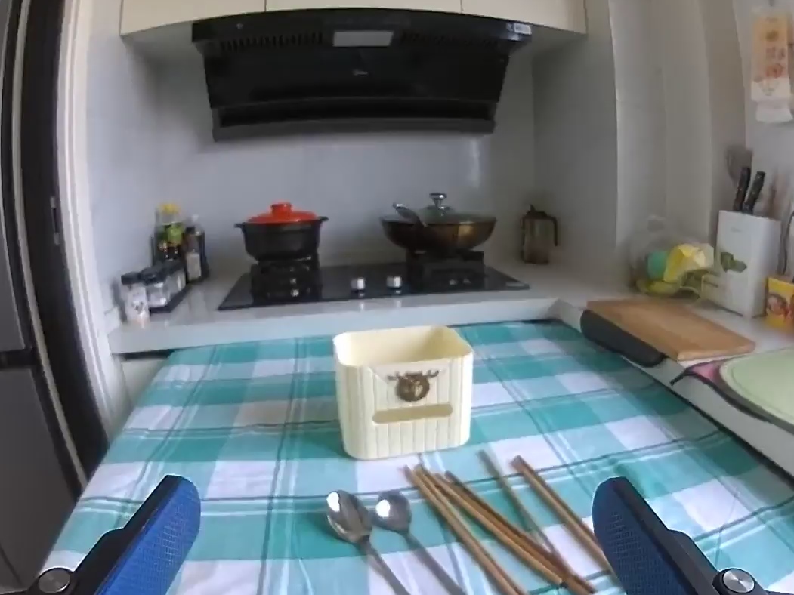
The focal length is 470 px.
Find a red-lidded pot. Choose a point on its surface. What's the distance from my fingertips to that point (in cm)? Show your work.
Where the fingertips would meet: pixel (393, 468), depth: about 13.1 cm
Red-lidded pot: pixel (279, 234), depth: about 109.9 cm
Ahead = object depth - fingertip depth = 109.9 - 13.1 = 96.8 cm
Right of the fingertips: about -28.3 cm
Down from the fingertips: about -31.1 cm
Straight-line distance = sqrt(ahead^2 + right^2 + down^2) = sqrt(96.8^2 + (-28.3)^2 + (-31.1)^2) = 105.5 cm
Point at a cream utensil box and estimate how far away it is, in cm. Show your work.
Location: (400, 380)
Edge pixels: (337, 397), (472, 386)
Size in pixels = sqrt((472 - 337)^2 + (397 - 386)^2) = 135 px
Real size: about 15.8 cm
Distance from the camera = focal length * real size / size in pixels = 470 * 15.8 / 135 = 55.0 cm
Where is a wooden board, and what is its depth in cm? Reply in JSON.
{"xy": [686, 336], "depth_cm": 70.7}
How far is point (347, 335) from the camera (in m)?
0.62
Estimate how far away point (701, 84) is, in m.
0.85
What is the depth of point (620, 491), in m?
0.09
